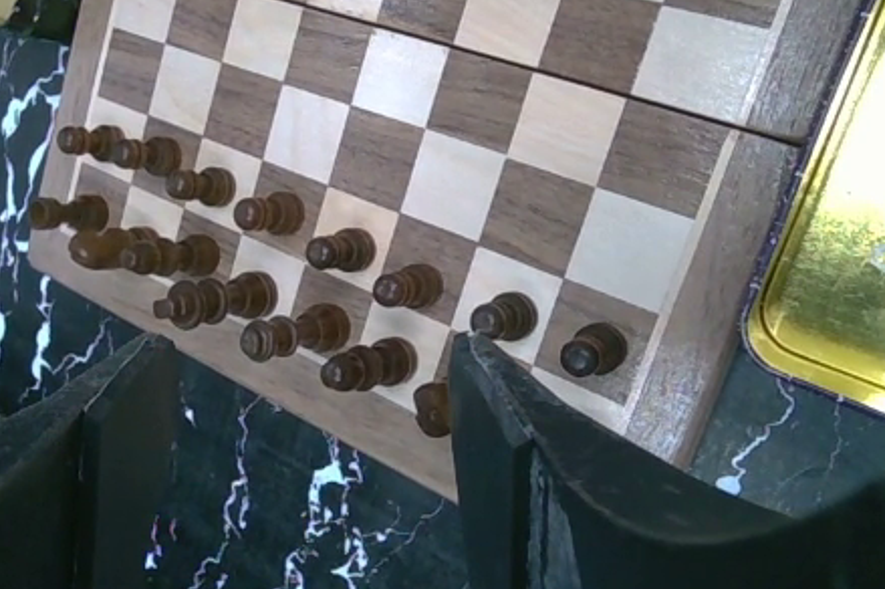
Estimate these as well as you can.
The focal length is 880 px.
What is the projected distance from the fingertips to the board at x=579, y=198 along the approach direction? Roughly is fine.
Still 0.10 metres.

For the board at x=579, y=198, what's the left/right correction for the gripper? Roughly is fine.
Around 0.08 metres right.

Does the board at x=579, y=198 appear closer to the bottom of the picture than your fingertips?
No.

